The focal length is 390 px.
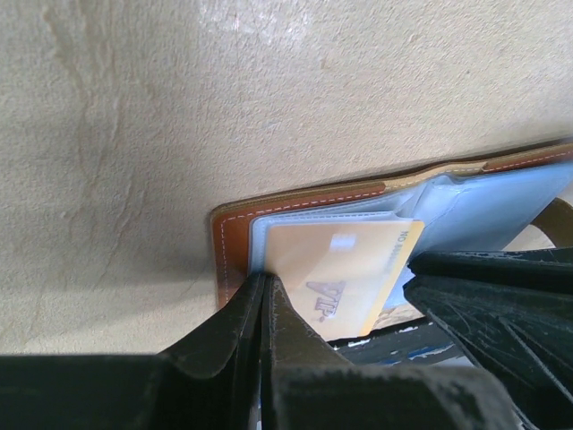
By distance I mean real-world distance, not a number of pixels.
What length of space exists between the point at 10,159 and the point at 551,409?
198mm

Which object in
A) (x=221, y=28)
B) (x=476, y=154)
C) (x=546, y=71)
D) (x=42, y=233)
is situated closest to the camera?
(x=221, y=28)

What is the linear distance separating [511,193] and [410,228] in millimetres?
46

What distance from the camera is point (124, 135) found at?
86mm

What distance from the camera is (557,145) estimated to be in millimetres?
152

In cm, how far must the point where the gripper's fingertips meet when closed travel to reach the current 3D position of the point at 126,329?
5.7

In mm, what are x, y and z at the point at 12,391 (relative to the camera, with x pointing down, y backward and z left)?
(14, -31, 22)

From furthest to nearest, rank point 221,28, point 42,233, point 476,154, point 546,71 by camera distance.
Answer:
point 476,154
point 546,71
point 42,233
point 221,28

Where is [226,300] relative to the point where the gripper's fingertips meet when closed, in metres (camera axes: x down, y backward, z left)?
(0.008, -0.003, 0.015)

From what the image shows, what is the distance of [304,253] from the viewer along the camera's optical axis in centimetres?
14.0

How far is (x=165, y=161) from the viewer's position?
0.095 m

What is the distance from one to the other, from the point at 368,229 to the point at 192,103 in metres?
0.081

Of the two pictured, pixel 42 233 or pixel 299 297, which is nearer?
pixel 42 233

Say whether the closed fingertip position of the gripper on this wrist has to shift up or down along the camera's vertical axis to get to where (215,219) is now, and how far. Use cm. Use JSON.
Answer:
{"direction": "up", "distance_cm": 2.4}

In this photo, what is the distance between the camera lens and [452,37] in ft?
0.322

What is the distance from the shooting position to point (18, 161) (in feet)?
0.266

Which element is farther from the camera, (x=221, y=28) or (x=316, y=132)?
(x=316, y=132)

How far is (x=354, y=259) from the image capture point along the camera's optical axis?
0.504 feet

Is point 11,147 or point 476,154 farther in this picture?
point 476,154

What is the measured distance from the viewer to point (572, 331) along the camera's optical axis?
0.132 meters

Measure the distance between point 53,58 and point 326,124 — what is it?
64 millimetres

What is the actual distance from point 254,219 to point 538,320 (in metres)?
0.109

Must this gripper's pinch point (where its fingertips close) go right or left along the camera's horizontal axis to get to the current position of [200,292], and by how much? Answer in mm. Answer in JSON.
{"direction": "left", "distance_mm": 24}

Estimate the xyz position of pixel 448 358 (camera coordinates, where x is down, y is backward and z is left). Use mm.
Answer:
(141, -374, -158)

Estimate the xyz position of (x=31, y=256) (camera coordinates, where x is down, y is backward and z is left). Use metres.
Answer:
(0.011, -0.103, 0.069)

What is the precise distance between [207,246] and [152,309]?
0.127 ft

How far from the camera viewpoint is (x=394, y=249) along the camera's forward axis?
0.157m
